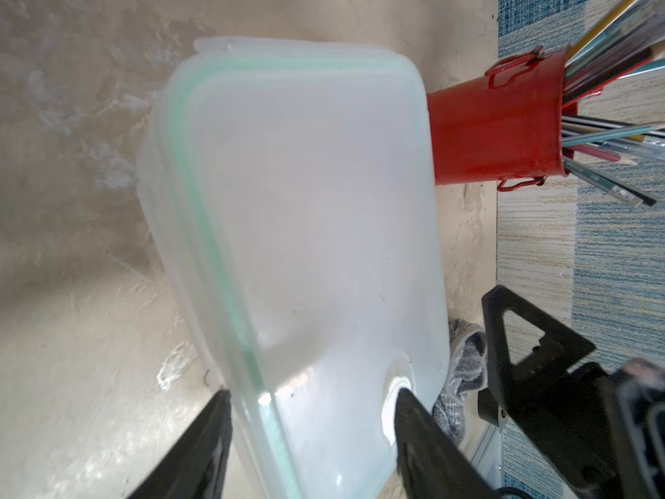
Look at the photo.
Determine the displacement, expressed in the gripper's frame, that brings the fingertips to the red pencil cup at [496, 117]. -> Move the gripper 15.0 centimeters right, 7.1 centimeters up and 18.7 centimeters forward.
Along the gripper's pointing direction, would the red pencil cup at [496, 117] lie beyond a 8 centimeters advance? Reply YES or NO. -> YES
